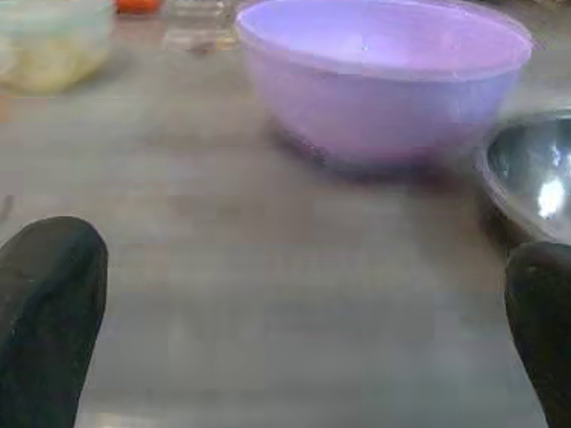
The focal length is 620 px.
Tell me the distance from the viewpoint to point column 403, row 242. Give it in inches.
10.1 inches
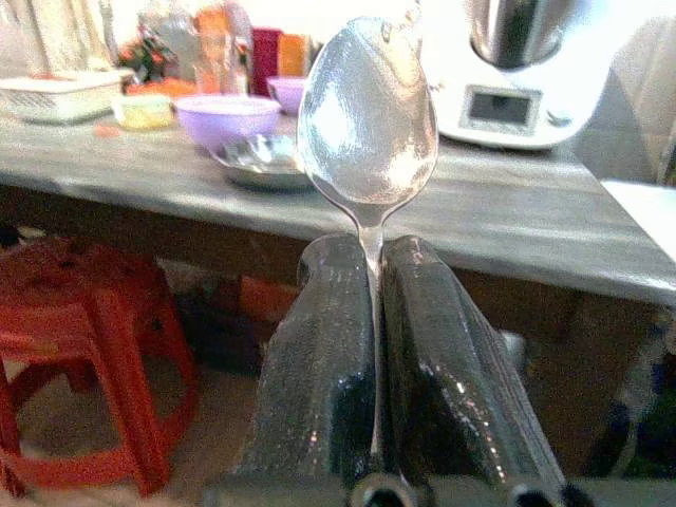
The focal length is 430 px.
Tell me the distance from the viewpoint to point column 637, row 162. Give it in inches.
36.4 inches
